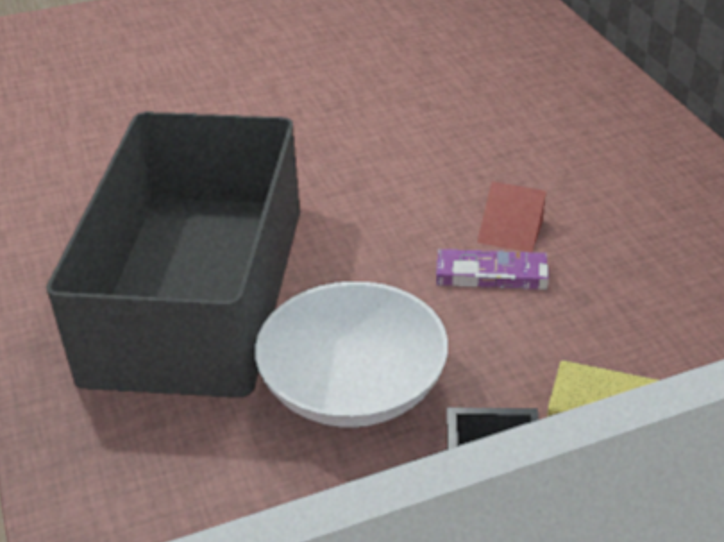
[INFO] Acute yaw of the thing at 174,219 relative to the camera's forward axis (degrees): 8
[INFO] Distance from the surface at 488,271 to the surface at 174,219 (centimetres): 32.6
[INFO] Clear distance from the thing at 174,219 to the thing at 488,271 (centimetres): 14.4
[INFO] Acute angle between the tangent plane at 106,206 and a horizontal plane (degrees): 90
